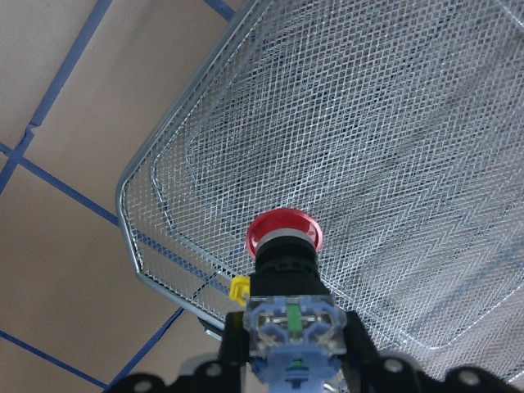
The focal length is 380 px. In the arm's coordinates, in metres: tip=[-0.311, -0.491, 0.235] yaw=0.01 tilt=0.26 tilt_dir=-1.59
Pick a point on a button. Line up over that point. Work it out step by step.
Button: pixel (286, 271)
Spot straight below the gripper: (291, 333)
Offset right in the picture ≈ -0.002 m
Offset up in the picture ≈ 0.020 m
Picture right, in the arm's axes = (cos(yaw), sin(yaw)) = (cos(0.01), sin(0.01)) = (1.000, 0.010)
Picture up, in the arm's axes = (-sin(yaw), cos(yaw)) = (-0.010, 1.000)
Move = offset right × picture right + offset up × picture up = -0.002 × (1.000, 0.010) + 0.020 × (-0.010, 1.000) = (-0.002, 0.020) m
Goal = tip + move = (-0.311, -0.491) + (-0.002, 0.020) = (-0.313, -0.471) m
Distance to move = √((-0.002)² + 0.020²) = 0.02010 m
Lined up before moving (within 0.02 m)? 0.02010 ≥ 0.02, so no
